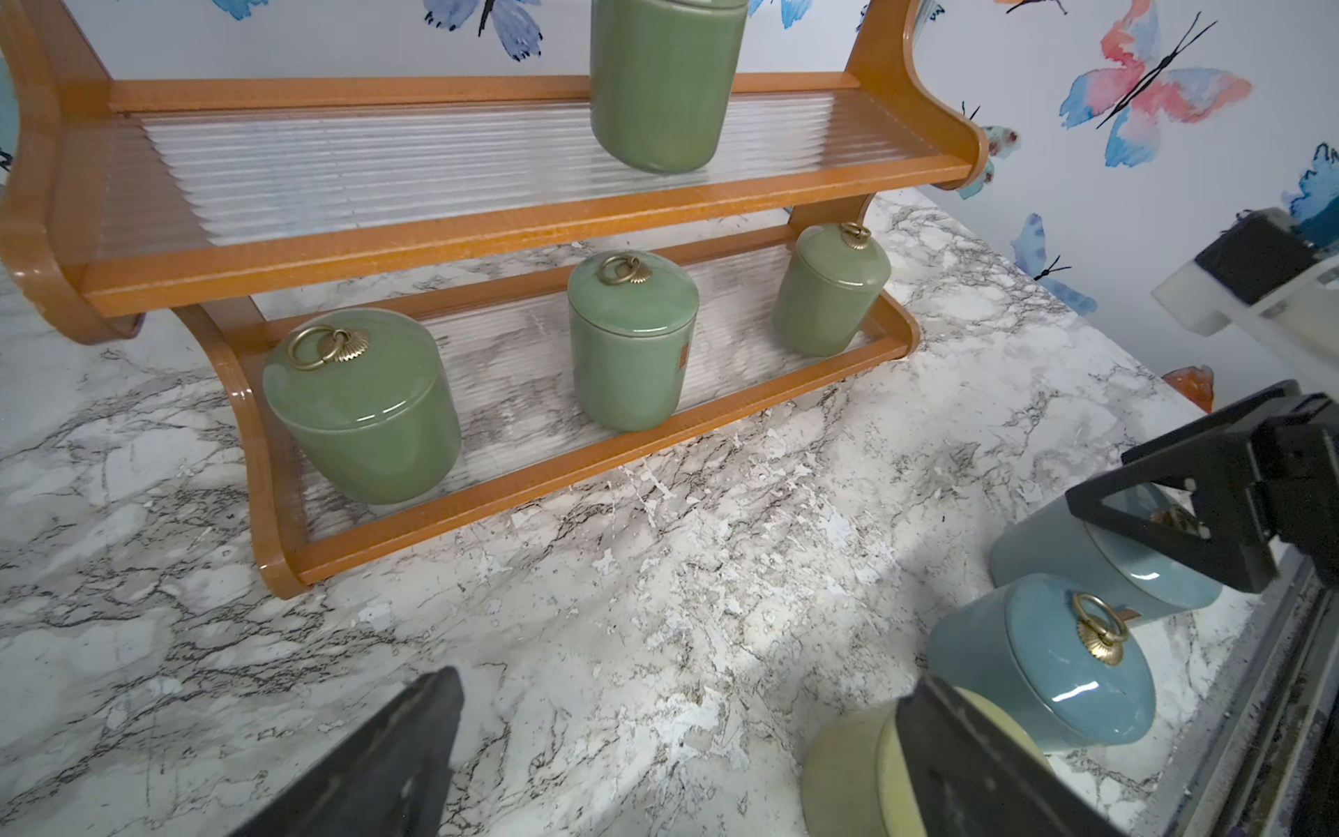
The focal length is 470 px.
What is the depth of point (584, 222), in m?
0.22
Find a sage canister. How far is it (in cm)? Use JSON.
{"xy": [356, 376], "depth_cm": 22.1}
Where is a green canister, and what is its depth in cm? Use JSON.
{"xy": [662, 44], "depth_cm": 21.4}
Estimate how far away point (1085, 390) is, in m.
0.48
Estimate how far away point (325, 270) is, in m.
0.18
